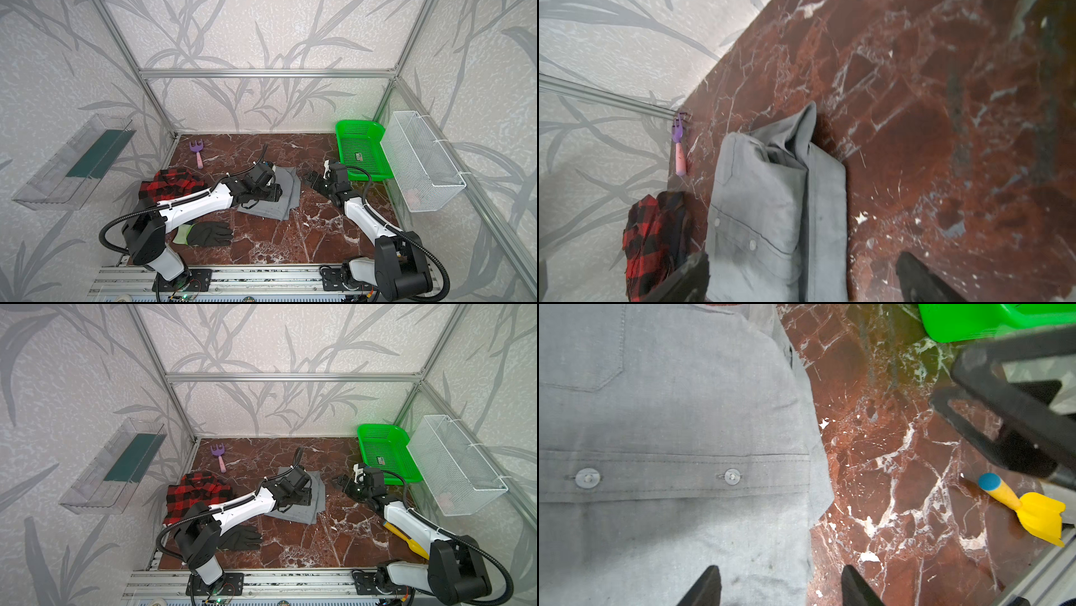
How far in front of the end effector tip, along its axis, is the grey shirt seen at <644, 415>?
about 8.7 centimetres
Relative to where the hand is now, is the grey shirt seen at <644, 415> left or right?
left
